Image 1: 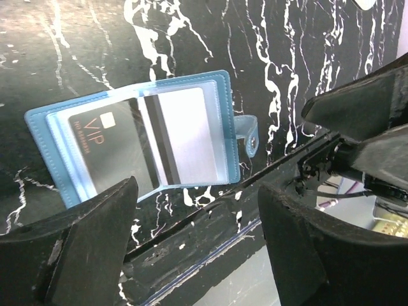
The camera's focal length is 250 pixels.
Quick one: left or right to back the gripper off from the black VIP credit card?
right
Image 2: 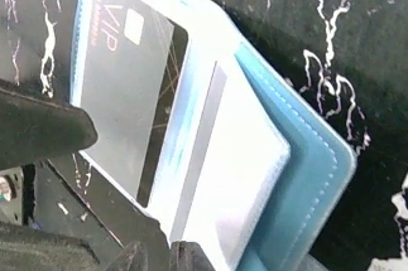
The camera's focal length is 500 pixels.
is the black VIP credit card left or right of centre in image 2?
left
